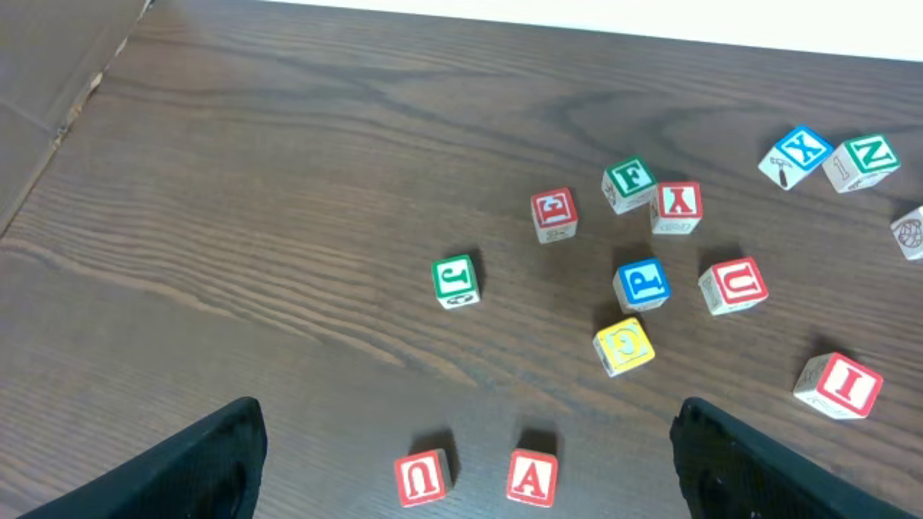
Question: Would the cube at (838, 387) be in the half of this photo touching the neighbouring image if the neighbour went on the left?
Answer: No

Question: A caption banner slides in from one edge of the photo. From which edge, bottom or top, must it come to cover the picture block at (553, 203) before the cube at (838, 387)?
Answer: Top

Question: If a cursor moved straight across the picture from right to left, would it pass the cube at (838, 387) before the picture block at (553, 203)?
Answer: Yes

